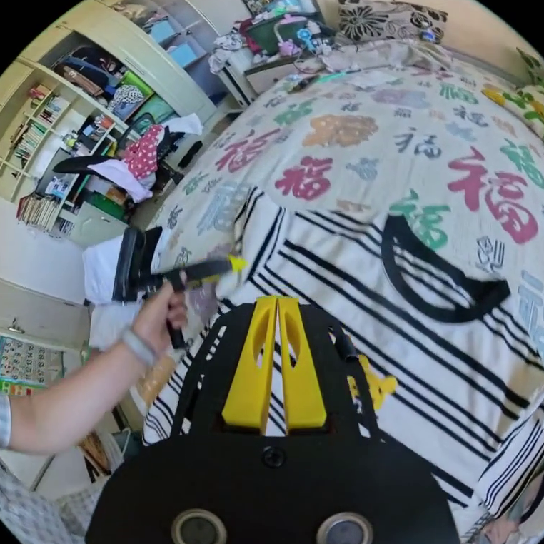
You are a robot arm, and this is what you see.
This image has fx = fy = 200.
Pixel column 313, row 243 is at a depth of 36 cm.
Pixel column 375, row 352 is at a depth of 24 cm.
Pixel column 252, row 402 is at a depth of 6 cm.
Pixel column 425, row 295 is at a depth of 23 cm.
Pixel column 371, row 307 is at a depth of 26 cm.
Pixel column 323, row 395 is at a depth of 6 cm.
